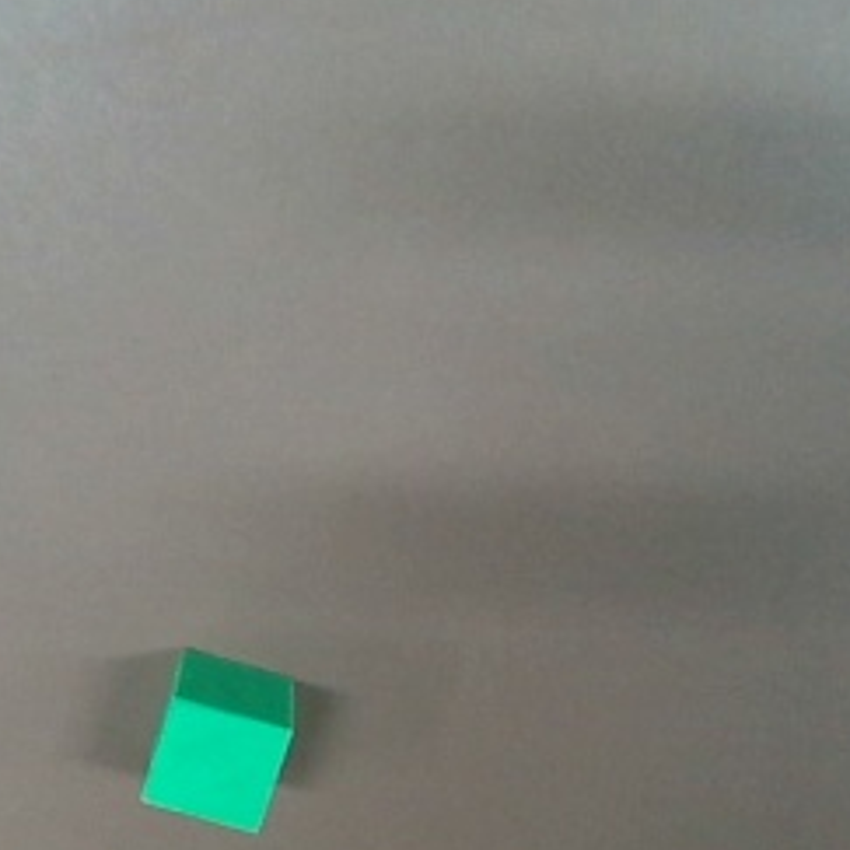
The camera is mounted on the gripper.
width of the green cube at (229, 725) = 3.5 centimetres.
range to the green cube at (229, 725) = 37.7 centimetres.
